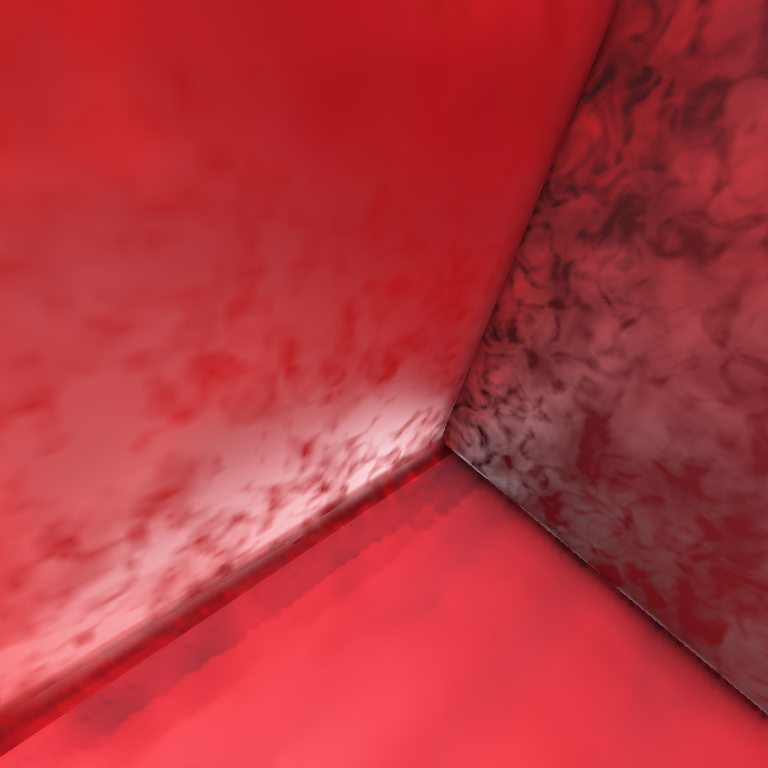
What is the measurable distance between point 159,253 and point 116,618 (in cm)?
26.5

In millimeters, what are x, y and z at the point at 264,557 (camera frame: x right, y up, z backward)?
(-108, -157, -388)

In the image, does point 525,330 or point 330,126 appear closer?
point 330,126

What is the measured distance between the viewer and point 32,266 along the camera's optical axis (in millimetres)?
151

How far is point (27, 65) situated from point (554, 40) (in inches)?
11.25

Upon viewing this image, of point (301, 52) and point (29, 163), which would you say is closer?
point (29, 163)

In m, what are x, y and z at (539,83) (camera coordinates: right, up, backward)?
(0.103, 0.199, -0.285)

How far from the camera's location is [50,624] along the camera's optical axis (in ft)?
0.845

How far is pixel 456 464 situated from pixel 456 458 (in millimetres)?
10

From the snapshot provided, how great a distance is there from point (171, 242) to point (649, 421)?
374 millimetres

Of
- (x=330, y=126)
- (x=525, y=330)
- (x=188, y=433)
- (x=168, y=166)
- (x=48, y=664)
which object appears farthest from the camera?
(x=525, y=330)

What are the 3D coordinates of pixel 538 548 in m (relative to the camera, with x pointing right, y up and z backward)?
(0.167, -0.178, -0.464)

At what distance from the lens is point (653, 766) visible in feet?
1.082

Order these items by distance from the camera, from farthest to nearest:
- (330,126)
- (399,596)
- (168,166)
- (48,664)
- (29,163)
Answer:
(399,596) > (48,664) > (330,126) > (168,166) > (29,163)

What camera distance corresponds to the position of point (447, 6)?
205 mm

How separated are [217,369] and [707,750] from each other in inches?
18.80

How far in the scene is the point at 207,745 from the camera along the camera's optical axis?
0.287m

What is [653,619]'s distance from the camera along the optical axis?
0.426 metres

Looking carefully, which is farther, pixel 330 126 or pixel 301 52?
pixel 330 126

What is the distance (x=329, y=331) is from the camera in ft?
0.922

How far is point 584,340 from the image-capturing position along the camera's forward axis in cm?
38.0

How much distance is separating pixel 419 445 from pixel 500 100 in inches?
13.84

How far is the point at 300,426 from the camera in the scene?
12.59 inches
